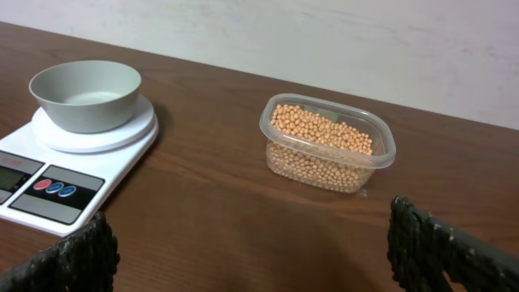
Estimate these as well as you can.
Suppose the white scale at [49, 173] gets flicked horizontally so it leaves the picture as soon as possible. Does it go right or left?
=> left
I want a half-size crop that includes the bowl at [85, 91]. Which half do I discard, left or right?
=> right
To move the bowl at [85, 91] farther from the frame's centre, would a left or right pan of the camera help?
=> right
